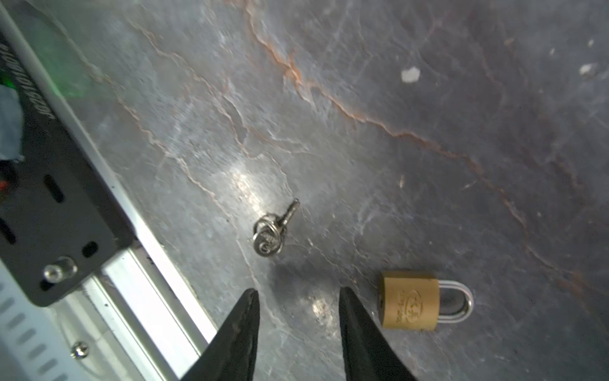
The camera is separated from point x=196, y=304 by 0.121 m.
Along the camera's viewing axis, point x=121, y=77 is 0.112 m out.
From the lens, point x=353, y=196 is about 0.106 m away.
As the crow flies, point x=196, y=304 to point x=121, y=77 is 0.122 m.
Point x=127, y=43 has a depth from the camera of 0.110 m.
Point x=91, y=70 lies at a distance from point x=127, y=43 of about 0.025 m.
